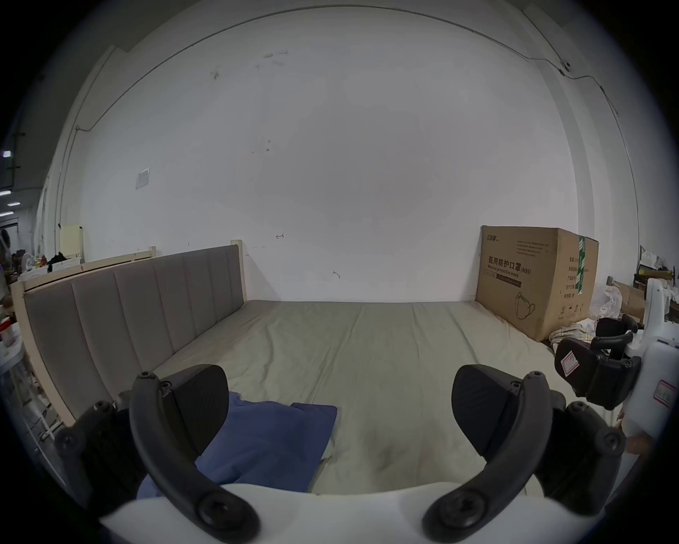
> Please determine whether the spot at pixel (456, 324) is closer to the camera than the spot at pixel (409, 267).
yes
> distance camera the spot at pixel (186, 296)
It's roughly 0.643 metres from the lens.
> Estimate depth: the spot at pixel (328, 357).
Maybe 0.620 metres.
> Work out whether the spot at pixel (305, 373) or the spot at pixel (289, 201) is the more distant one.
The spot at pixel (289, 201) is deeper.
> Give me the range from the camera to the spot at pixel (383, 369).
Looks like 0.553 metres.
